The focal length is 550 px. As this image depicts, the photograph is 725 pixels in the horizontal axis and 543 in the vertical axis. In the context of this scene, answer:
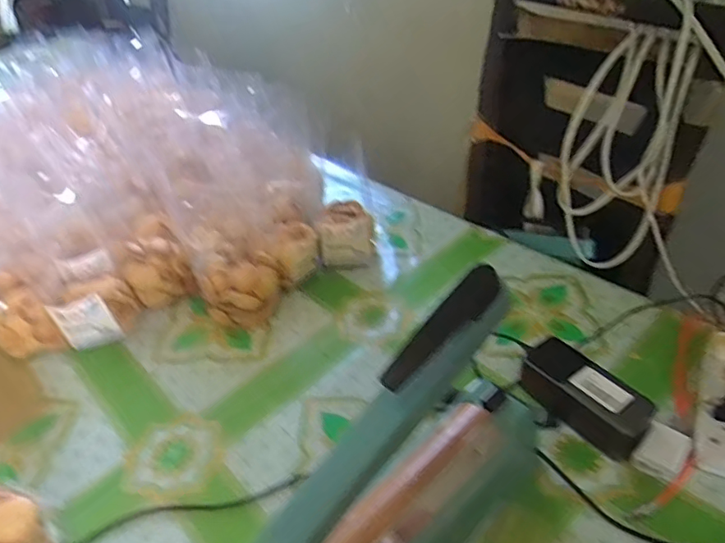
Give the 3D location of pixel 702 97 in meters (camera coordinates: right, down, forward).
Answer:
(0.364, -0.187, 0.587)

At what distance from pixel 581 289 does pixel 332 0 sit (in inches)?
41.82

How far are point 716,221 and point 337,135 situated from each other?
124.2 cm

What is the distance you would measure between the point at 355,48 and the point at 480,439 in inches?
50.72

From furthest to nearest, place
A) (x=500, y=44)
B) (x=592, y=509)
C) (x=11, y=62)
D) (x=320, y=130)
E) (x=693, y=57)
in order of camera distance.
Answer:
(x=320, y=130)
(x=11, y=62)
(x=500, y=44)
(x=693, y=57)
(x=592, y=509)

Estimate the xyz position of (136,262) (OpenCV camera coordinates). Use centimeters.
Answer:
(-30.1, -1.2, 72.5)

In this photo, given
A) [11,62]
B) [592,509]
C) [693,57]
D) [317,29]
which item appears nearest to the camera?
[592,509]

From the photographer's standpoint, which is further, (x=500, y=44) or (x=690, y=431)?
(x=500, y=44)

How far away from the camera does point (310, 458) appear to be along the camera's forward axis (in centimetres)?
56.1

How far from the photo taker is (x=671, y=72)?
0.59m

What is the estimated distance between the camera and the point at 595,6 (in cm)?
63.9

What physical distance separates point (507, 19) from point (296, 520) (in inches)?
27.09

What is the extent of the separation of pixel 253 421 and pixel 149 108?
2.152 feet

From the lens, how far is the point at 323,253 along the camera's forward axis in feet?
2.56

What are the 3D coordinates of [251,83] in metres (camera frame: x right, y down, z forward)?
(-0.207, -0.351, 1.013)

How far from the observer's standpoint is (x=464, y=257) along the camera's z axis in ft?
2.61

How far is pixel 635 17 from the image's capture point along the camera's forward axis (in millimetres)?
610

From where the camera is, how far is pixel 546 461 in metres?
0.53

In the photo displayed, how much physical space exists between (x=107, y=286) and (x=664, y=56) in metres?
0.70

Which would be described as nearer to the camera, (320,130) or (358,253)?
(358,253)

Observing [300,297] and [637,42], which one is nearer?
[637,42]

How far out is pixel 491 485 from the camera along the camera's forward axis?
47.4 cm

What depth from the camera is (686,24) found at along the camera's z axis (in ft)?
1.88
